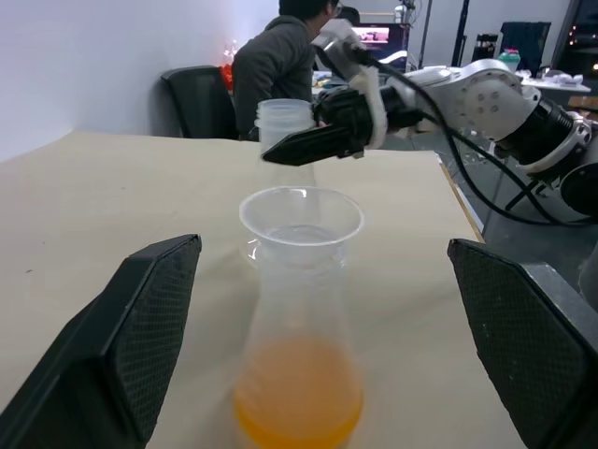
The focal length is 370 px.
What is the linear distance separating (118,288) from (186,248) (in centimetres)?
2.5

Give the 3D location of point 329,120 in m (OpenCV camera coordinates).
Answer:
(0.027, -0.089, 0.307)

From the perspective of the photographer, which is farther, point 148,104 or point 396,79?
point 148,104

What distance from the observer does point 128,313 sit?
61 mm

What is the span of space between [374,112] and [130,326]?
27.8 cm

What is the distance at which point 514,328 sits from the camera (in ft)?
0.235

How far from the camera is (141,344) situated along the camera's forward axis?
0.211 feet

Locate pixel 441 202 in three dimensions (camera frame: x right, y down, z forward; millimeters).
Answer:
(205, -34, 521)

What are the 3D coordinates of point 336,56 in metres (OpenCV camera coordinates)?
(0.032, -0.136, 0.293)

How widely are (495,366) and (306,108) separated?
0.950ft

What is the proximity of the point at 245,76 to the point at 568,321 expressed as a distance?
1.013 metres

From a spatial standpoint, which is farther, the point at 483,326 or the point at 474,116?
the point at 474,116

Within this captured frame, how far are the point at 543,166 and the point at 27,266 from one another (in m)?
0.510

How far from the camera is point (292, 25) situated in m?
0.991

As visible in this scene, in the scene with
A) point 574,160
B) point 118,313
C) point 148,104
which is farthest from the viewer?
point 148,104

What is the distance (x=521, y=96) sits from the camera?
310 mm

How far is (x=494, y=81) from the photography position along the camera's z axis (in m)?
0.301

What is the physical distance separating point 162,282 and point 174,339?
0.043 ft

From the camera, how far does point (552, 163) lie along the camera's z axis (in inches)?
13.03

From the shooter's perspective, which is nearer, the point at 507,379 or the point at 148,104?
the point at 507,379

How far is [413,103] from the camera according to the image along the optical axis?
12.46 inches

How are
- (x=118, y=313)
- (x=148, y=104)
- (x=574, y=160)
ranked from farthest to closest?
1. (x=148, y=104)
2. (x=574, y=160)
3. (x=118, y=313)

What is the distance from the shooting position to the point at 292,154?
0.302 m
